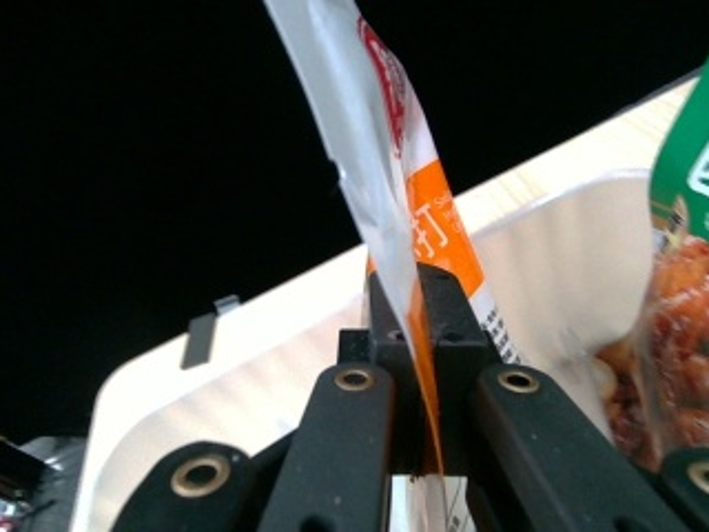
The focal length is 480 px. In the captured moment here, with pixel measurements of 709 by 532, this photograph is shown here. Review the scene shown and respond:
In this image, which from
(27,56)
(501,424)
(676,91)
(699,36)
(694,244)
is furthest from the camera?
(699,36)

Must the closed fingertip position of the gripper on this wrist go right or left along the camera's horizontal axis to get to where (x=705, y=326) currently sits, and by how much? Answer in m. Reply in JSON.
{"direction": "right", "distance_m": 0.089}

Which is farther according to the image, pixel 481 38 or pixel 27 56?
pixel 481 38

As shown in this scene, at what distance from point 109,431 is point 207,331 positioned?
0.090 meters

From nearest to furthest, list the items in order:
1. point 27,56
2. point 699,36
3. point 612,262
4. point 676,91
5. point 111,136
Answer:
point 612,262
point 676,91
point 27,56
point 111,136
point 699,36

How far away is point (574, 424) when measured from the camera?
6.0 cm

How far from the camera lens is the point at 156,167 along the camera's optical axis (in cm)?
78.1

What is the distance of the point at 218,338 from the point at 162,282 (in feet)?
2.094

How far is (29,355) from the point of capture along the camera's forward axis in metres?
0.968

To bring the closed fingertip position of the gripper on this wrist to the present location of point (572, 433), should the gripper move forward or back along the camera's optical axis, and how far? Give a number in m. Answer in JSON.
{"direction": "back", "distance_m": 0.054}

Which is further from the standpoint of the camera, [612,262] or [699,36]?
[699,36]

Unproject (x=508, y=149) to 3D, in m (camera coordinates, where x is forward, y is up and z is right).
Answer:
(0.942, 0.229, 0.303)

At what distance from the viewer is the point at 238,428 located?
0.200 m

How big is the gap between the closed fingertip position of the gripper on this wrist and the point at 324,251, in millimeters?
858

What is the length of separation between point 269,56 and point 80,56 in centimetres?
25.6

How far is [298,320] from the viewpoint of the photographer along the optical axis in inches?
12.83

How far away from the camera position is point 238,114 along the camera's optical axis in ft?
2.481

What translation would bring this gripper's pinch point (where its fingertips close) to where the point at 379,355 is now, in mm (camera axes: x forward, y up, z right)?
(-34, -8, -6)

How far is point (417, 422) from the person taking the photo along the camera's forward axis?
7.8 cm

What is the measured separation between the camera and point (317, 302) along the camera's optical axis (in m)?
0.331

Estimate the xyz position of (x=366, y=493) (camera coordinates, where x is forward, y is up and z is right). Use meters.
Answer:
(0.050, -0.024, 0.001)

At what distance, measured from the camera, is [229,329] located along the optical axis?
13.69 inches

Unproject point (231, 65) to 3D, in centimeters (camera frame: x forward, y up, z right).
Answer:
(71.0, 29.6, -18.1)

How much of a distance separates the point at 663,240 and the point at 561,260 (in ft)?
0.149

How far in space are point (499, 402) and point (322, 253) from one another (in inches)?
35.74

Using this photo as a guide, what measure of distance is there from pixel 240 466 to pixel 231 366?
13.4cm

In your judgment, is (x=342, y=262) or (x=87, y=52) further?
(x=87, y=52)
